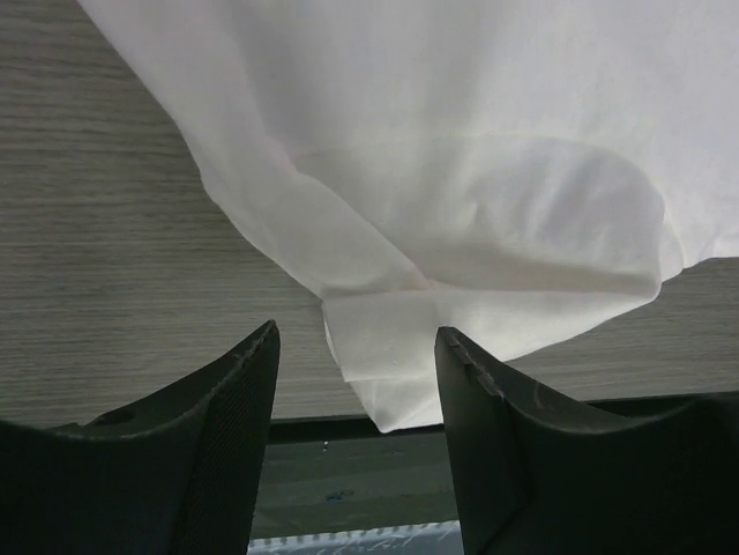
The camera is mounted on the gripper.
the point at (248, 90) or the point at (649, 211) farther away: the point at (649, 211)
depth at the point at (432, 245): 6.8 inches
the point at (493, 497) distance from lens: 3.5 inches
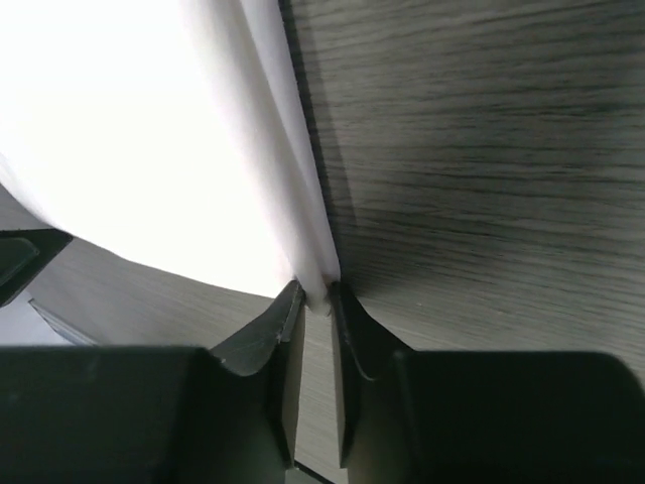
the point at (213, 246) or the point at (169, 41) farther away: the point at (213, 246)
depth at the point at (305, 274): 5.4 inches
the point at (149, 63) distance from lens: 4.9 inches
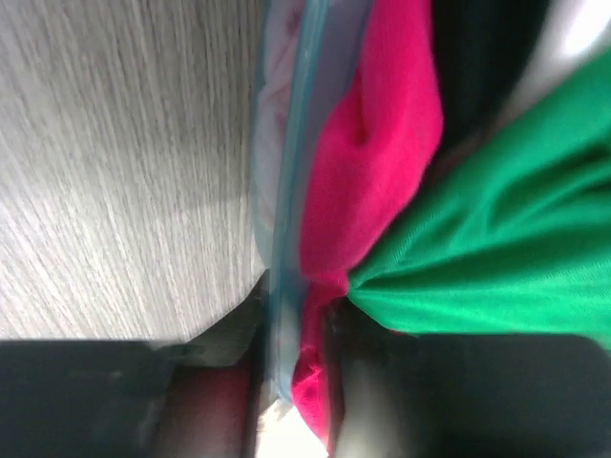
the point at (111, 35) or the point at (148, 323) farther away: the point at (148, 323)
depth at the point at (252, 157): 6.4 inches
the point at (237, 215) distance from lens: 7.2 inches
